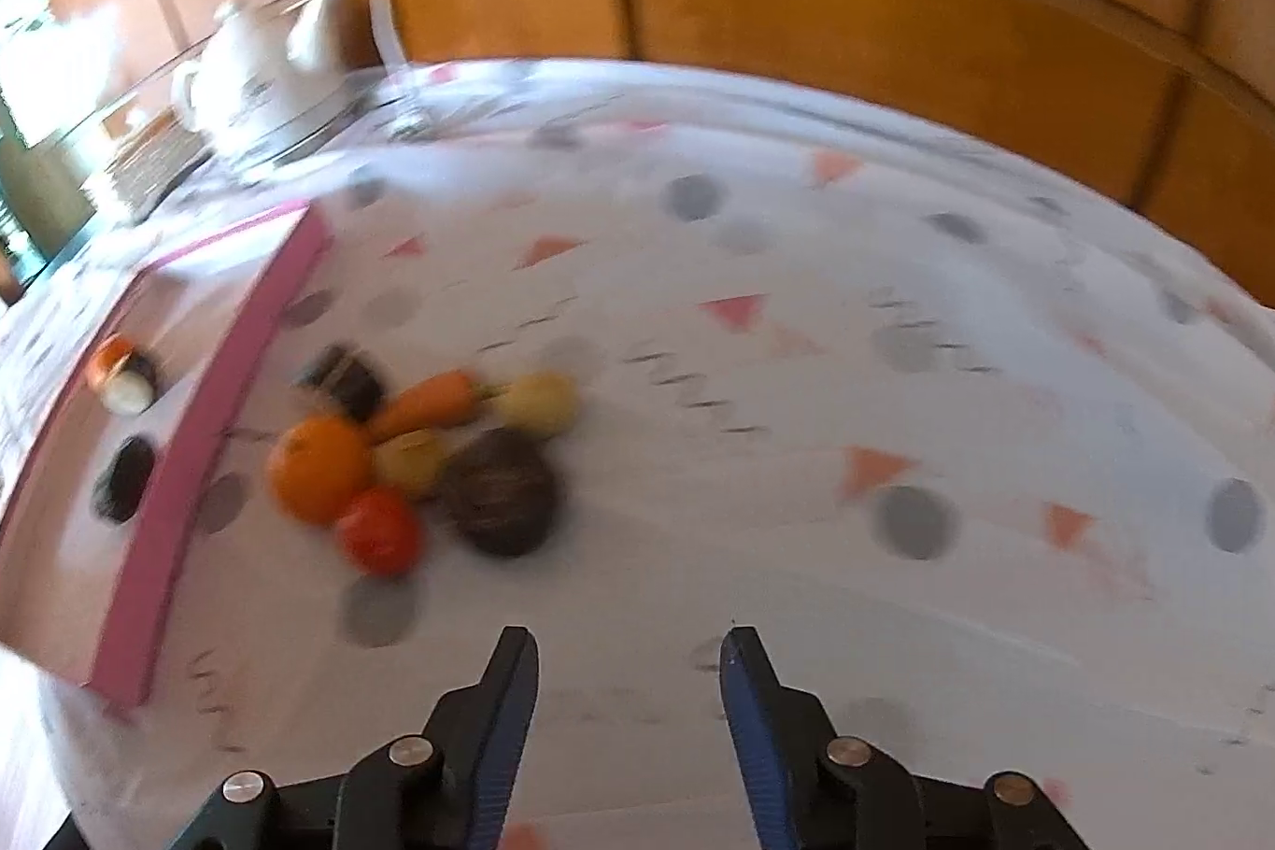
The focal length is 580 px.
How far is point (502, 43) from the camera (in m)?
0.38
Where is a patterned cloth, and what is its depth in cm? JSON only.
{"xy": [1021, 491], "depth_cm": 18.4}
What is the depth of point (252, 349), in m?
0.24
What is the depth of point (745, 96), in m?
0.32
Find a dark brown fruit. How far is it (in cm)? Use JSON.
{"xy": [502, 491], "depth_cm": 18.0}
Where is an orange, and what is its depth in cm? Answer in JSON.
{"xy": [320, 462], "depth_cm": 18.2}
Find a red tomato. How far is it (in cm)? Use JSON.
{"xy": [377, 530], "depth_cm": 17.6}
